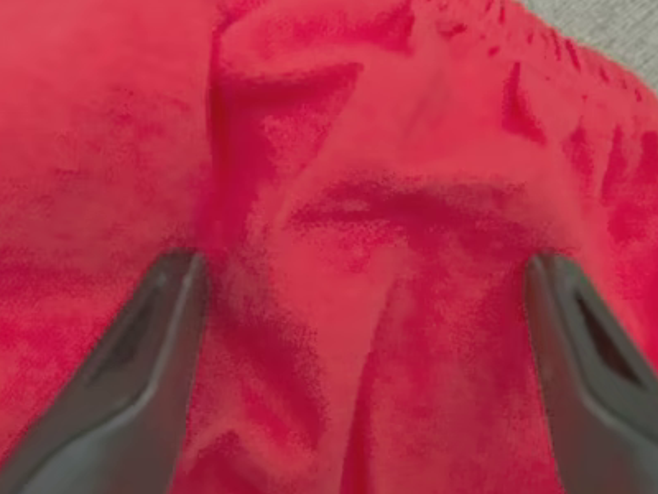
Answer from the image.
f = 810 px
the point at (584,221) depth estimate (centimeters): 11.0
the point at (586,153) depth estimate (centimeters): 11.9
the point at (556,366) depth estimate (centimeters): 8.5
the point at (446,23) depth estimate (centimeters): 11.6
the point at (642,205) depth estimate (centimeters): 12.1
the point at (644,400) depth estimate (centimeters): 7.5
